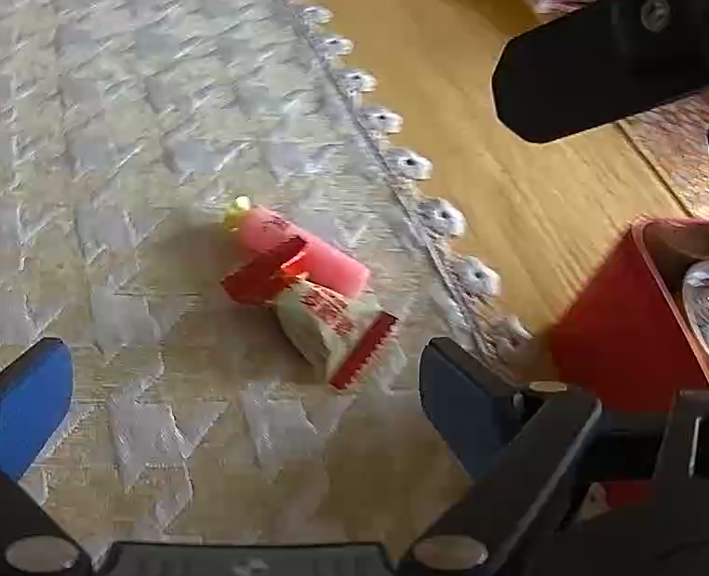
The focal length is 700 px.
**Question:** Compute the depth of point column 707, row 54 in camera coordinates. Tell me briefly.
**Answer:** It's 83 mm away.

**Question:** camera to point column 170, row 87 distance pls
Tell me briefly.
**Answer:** About 326 mm.

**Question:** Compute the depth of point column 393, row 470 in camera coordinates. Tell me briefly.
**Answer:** Estimated at 231 mm.

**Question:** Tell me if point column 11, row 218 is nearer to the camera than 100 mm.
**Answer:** No.

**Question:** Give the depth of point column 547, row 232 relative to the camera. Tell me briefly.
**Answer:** Approximately 332 mm.

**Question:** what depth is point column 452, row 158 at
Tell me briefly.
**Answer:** 350 mm.

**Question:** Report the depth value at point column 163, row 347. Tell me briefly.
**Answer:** Its depth is about 235 mm.

